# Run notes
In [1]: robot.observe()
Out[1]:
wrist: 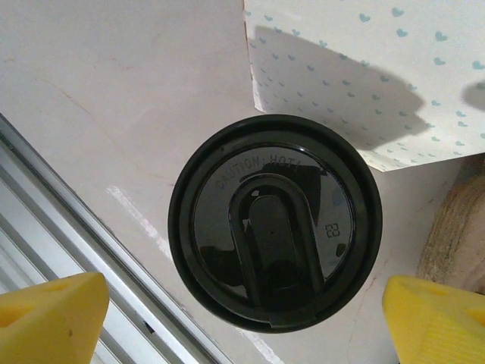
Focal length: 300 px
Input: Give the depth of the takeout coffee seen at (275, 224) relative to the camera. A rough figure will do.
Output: 11 cm
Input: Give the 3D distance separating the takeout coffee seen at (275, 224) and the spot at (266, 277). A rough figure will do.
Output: 2 cm
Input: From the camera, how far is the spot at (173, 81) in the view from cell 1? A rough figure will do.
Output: 25 cm
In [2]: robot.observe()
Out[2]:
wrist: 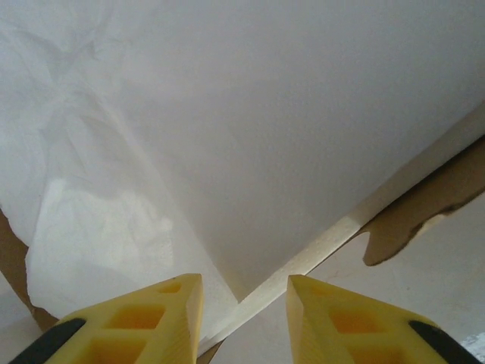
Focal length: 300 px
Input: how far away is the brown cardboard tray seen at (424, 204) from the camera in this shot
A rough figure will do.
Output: 6 cm
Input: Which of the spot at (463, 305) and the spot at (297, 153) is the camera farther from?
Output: the spot at (463, 305)
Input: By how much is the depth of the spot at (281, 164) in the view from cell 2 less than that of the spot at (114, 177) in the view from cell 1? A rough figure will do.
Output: 17 cm
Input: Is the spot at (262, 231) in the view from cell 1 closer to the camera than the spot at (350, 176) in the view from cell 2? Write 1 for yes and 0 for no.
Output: 0
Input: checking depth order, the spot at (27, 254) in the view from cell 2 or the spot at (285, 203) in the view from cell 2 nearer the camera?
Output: the spot at (285, 203) in the view from cell 2
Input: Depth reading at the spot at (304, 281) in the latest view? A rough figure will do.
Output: 8 cm
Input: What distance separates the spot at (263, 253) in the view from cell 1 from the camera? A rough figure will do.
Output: 11 cm
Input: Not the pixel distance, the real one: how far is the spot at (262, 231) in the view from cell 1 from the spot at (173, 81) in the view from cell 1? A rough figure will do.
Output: 18 cm
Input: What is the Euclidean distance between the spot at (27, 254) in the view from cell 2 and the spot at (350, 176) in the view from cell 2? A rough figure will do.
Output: 16 cm
